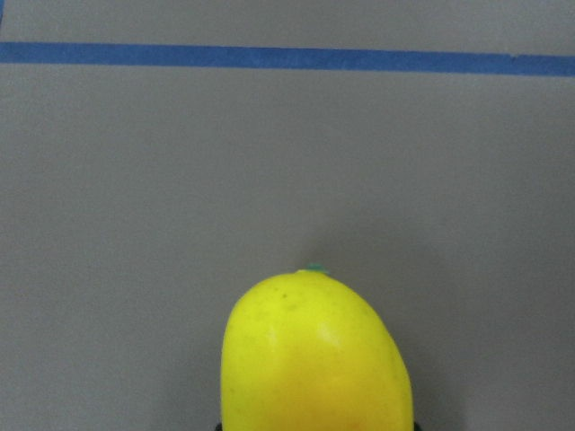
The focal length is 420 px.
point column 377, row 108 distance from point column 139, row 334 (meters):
0.14
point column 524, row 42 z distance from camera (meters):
0.19
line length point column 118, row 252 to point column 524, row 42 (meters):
0.20
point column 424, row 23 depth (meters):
0.19
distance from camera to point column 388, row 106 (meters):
0.18
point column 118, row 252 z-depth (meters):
0.18
